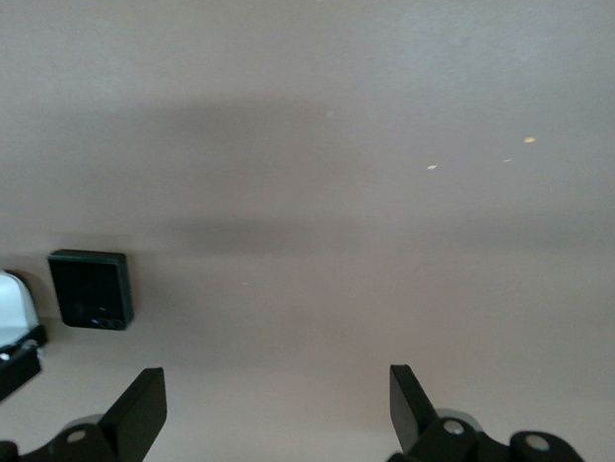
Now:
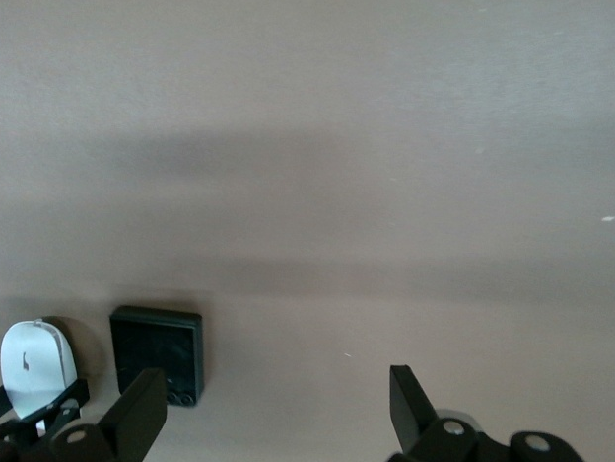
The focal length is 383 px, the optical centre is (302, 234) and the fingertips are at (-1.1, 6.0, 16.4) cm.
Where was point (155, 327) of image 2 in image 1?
[85, 265]
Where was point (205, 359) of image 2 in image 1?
[132, 292]
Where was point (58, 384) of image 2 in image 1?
[20, 322]
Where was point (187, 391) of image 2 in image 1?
[117, 317]
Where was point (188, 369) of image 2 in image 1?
[116, 299]
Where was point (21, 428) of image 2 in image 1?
out of view
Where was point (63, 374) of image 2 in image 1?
[25, 315]
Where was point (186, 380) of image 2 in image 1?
[115, 308]
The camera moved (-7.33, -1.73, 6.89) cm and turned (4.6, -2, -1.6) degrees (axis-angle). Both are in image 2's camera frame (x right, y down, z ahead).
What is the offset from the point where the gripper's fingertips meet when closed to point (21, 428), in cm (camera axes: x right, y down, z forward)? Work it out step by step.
Match in image 1: out of view, so can't triangulate
Estimated depth ≈ 29.5 cm
Right of the camera ≈ -22.0 cm
Down from the camera ≈ 15.1 cm
From the fingertips = (right, down, depth) - fingertips = (-22.0, 15.1, 29.5) - (-1.1, 6.0, 16.4) = (-20.9, 9.1, 13.1) cm
Between the fingers? no
